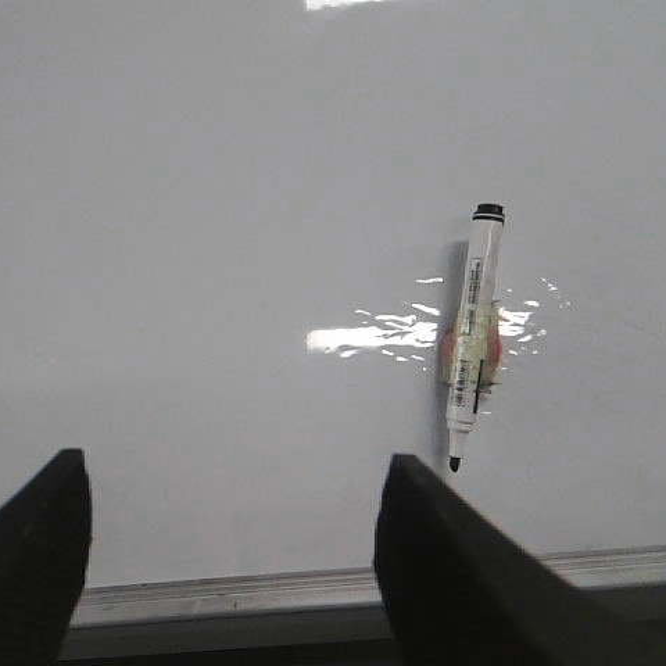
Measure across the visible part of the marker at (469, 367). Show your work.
Real size ≈ 13.7 cm
Endpoints: (458, 468), (489, 204)
Apparent size = √((489 − 458)² + (468 − 204)²) = 266 px
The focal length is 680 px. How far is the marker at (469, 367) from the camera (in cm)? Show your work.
Distance = focal length × real size ÷ apparent size = 680 × 13.7 ÷ 266 = 35.0 cm
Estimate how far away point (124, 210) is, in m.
0.390
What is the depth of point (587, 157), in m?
0.379
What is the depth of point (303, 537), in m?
0.365
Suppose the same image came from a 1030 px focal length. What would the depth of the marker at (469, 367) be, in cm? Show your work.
Distance = focal length × real size ÷ apparent size = 1030 × 13.7 ÷ 266 = 53.0 cm
